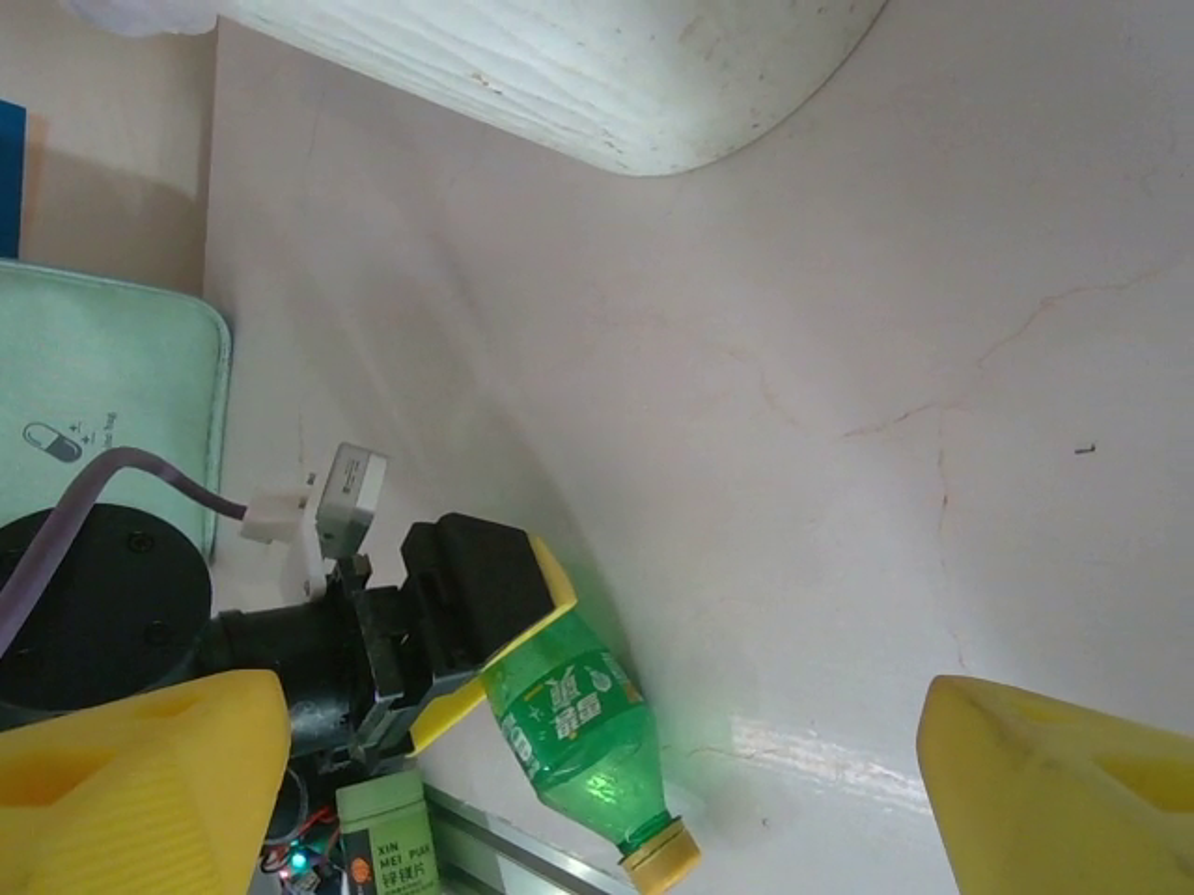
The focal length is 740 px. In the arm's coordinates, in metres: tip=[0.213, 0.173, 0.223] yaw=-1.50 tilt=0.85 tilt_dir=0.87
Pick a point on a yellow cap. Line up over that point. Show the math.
Yellow cap: pixel (659, 860)
Going straight down, the gripper lands at: (981, 582)
Error right in the image ≈ -0.110 m
Error up in the image ≈ -0.112 m
Image right, in the arm's axes = (cos(yaw), sin(yaw)) = (cos(-1.50), sin(-1.50)) = (0.071, -0.997)
Image up, in the arm's axes = (-sin(yaw), cos(yaw)) = (0.997, 0.071)
Move = error right · image right + error up · image up = -0.110 · (0.071, -0.997) + (-0.112) · (0.997, 0.071) = (-0.119, 0.102) m
New position = tip + move = (0.213, 0.173) + (-0.119, 0.102) = (0.094, 0.275) m
Distance to move = √((-0.119)² + 0.102²) = 0.157 m
Already lined up (within 0.02 m)? 0.157 ≥ 0.02, so no
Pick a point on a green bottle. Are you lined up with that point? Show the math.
Green bottle: pixel (568, 718)
Going straight down, the gripper lands at: (981, 582)
Error right in the image ≈ -0.149 m
Error up in the image ≈ -0.063 m
Image right, in the arm's axes = (cos(yaw), sin(yaw)) = (cos(-1.50), sin(-1.50)) = (0.071, -0.997)
Image up, in the arm's axes = (-sin(yaw), cos(yaw)) = (0.997, 0.071)
Move = error right · image right + error up · image up = -0.149 · (0.071, -0.997) + (-0.063) · (0.997, 0.071) = (-0.073, 0.144) m
New position = tip + move = (0.213, 0.173) + (-0.073, 0.144) = (0.140, 0.317) m
Distance to move = √((-0.073)² + 0.144²) = 0.161 m
Lined up (within 0.02 m)? 0.161 ≥ 0.02, so no
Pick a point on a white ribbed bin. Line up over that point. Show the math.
White ribbed bin: pixel (614, 75)
Going straight down, the gripper lands at: (981, 582)
Error right in the image ≈ -0.090 m
Error up in the image ≈ 0.177 m
Image right, in the arm's axes = (cos(yaw), sin(yaw)) = (cos(-1.50), sin(-1.50)) = (0.071, -0.997)
Image up, in the arm's axes = (-sin(yaw), cos(yaw)) = (0.997, 0.071)
Move = error right · image right + error up · image up = -0.090 · (0.071, -0.997) + 0.177 · (0.997, 0.071) = (0.170, 0.102) m
New position = tip + move = (0.213, 0.173) + (0.170, 0.102) = (0.383, 0.275) m
Distance to move = √(0.170² + 0.102²) = 0.198 m
Already lined up (within 0.02 m)? 0.198 ≥ 0.02, so no
